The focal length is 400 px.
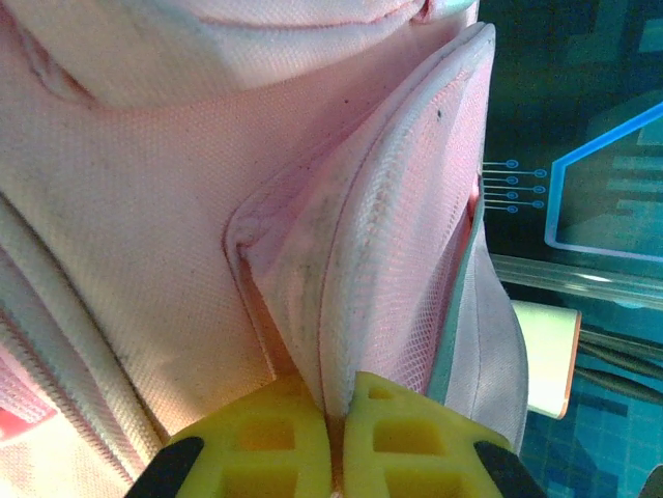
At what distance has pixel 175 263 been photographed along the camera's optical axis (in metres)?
0.076

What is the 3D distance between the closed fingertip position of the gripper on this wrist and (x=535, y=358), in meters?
0.488

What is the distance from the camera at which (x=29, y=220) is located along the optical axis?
62mm

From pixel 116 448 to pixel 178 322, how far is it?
0.028 metres

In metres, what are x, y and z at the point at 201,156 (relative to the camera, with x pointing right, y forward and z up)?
(-0.024, 0.076, 0.017)

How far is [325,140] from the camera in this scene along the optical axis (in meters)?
0.096

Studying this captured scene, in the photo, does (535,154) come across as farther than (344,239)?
Yes

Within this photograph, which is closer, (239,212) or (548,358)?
(239,212)

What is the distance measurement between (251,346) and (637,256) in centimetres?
78.4

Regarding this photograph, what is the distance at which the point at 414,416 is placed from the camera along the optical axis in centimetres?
6.9

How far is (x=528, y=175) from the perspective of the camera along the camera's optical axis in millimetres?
606

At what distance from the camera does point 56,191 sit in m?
0.062

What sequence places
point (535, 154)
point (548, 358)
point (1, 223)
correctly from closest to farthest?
point (1, 223)
point (548, 358)
point (535, 154)

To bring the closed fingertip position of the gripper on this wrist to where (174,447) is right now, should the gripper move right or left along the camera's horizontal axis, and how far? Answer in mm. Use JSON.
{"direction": "left", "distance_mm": 25}

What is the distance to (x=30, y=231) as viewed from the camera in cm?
6.4

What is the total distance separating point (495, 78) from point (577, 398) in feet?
1.760

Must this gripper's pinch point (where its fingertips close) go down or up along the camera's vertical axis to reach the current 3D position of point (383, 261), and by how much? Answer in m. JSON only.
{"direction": "up", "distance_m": 0.031}

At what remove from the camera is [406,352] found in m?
0.104

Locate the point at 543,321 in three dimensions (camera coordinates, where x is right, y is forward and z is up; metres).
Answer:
(0.270, 0.510, -0.092)

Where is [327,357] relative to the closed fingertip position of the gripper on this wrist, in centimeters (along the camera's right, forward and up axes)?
(-0.2, -2.2, 1.5)

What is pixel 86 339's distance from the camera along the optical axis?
0.071 metres

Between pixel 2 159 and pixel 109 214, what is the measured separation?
16 millimetres

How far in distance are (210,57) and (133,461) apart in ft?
0.261

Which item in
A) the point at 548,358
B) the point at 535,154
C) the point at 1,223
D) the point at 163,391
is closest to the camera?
the point at 1,223

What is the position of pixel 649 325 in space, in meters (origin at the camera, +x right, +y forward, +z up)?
(0.550, 0.691, -0.133)

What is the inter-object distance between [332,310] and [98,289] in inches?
1.62
